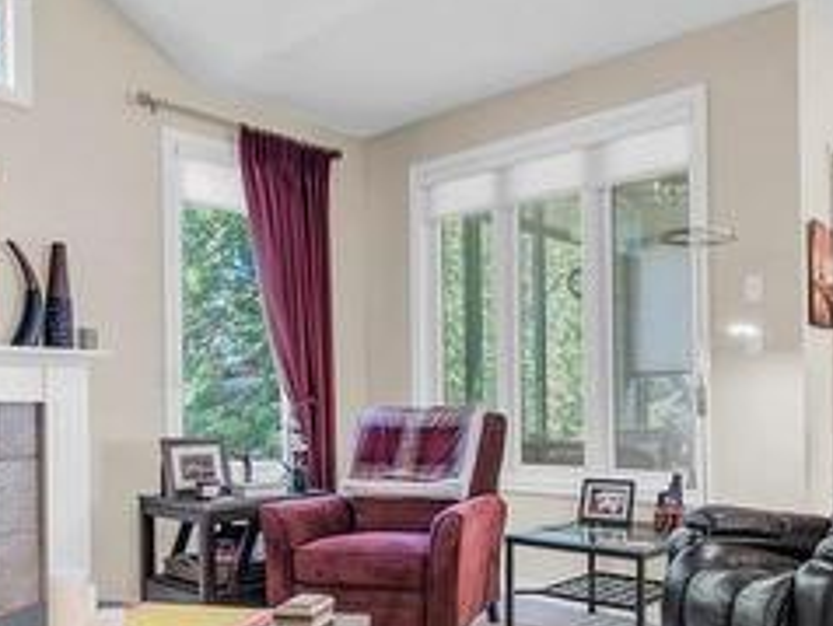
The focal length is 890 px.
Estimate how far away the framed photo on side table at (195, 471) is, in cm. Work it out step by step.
Opposite edges: (160, 469), (228, 469)
Real size ≈ 28.4 cm
Size in the image = 228 − 160 = 68 px
Depth = focal length × real size / size in the image = 890 × 28.4 / 68 = 371.7 cm
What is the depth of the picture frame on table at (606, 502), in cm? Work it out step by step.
Opposite edges: (578, 502), (634, 502)
Real size ≈ 23.1 cm
Size in the image = 634 − 578 = 56 px
Depth = focal length × real size / size in the image = 890 × 23.1 / 56 = 367.1 cm
